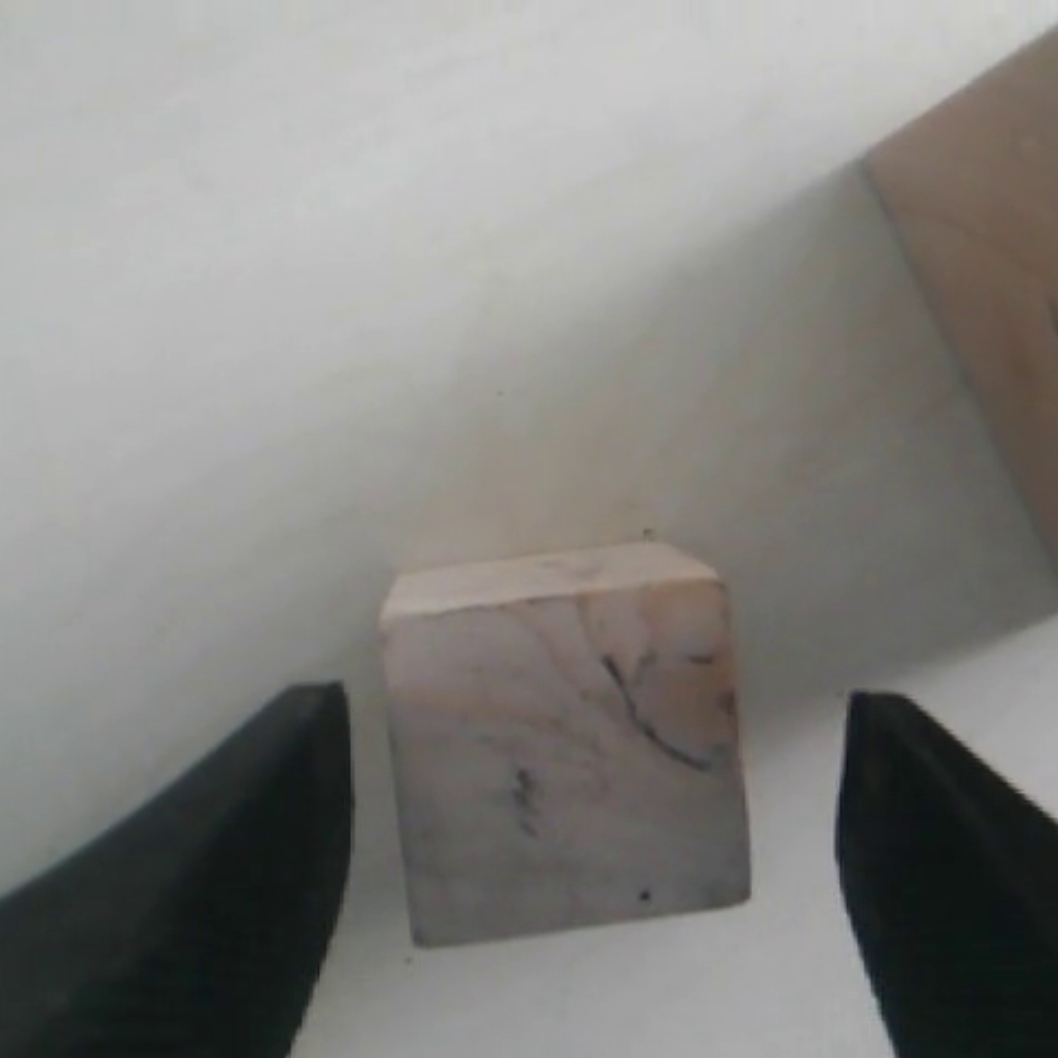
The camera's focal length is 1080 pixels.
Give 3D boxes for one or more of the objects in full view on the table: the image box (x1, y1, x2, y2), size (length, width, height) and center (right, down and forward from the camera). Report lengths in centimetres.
1. wooden cube: [381, 542, 749, 946]; [4.0, 3.9, 3.9]; [0.3, 2.4, 14.5] cm

